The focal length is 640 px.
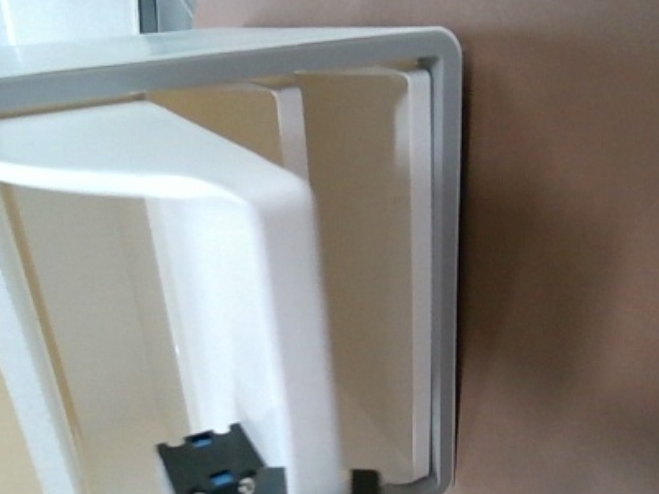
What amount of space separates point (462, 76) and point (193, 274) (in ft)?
0.56

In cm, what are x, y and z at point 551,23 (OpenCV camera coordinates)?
(8.9, -9.0, 25.8)

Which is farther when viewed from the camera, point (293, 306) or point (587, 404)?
point (587, 404)

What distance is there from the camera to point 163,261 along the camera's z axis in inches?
11.83

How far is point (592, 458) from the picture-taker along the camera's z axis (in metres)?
0.28

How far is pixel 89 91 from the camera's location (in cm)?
23.7

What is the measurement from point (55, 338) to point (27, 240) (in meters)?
0.05

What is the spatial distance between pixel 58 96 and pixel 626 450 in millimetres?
262

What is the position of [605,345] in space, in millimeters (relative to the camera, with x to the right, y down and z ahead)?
(115, 41, 259)

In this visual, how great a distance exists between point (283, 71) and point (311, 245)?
5.99 inches

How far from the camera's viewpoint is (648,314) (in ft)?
0.78

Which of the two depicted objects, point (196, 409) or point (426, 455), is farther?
point (426, 455)

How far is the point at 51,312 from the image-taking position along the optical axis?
294 millimetres

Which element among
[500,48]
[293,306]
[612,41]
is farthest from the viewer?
[500,48]

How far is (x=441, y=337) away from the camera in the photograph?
13.76 inches

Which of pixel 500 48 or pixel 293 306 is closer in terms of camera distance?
pixel 293 306

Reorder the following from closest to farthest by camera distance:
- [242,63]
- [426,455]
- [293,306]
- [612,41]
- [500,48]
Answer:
[293,306]
[612,41]
[242,63]
[500,48]
[426,455]

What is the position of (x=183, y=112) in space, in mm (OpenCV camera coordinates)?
(-64, -59, 288)

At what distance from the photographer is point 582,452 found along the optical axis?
28.1 centimetres

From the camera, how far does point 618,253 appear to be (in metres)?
0.24

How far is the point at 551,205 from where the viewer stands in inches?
10.81

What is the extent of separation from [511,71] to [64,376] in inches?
9.74

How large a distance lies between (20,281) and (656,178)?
0.790 ft
